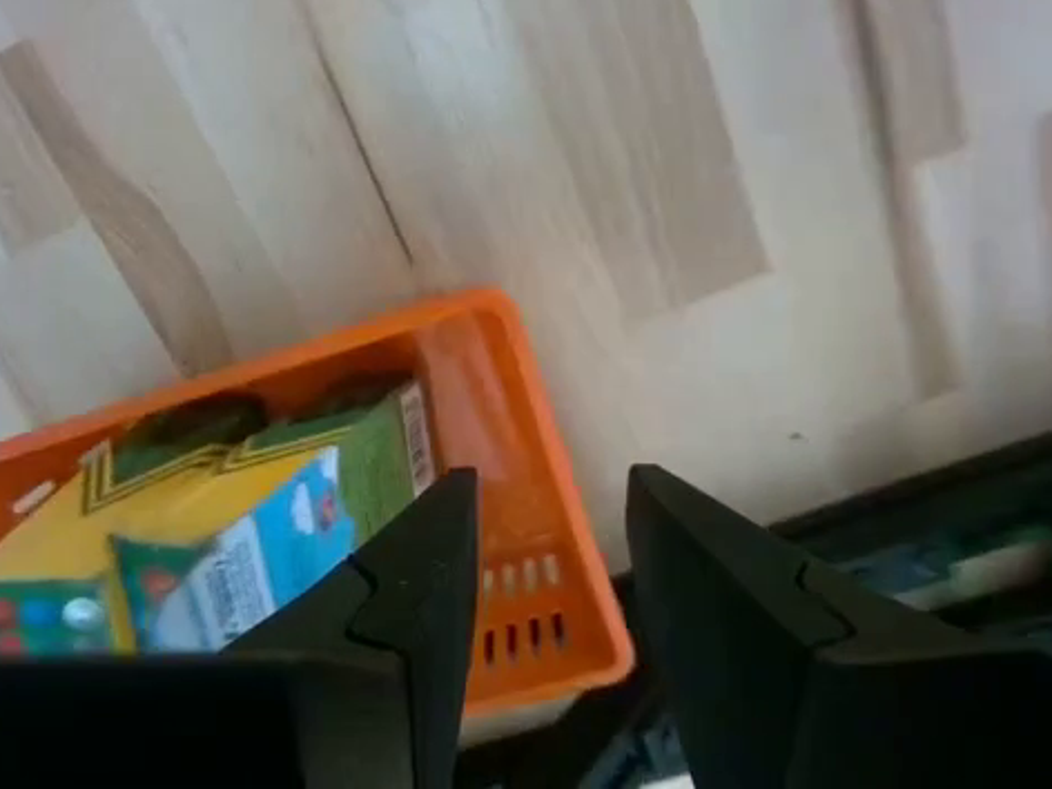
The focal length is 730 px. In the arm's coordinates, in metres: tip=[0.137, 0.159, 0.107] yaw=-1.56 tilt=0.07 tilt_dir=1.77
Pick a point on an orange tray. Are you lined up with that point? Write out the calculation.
Orange tray: at (553, 651)
Where the gripper would land: (560, 305)
Error right in the picture ≈ 0.001 m
Error up in the picture ≈ -0.087 m
Picture right, in the arm's axes = (cos(yaw), sin(yaw)) = (cos(-1.56), sin(-1.56)) = (0.011, -1.000)
Picture up, in the arm's axes = (-sin(yaw), cos(yaw)) = (1.000, 0.011)
Move = error right × picture right + error up × picture up = 0.001 × (0.011, -1.000) + (-0.087) × (1.000, 0.011) = (-0.087, -0.002) m
Target = tip + move = (0.137, 0.159) + (-0.087, -0.002) = (0.050, 0.157) m
Distance to move = √((-0.087)² + (-0.002)²) = 0.087 m
Lined up (within 0.02 m)? 0.087 ≥ 0.02, so no
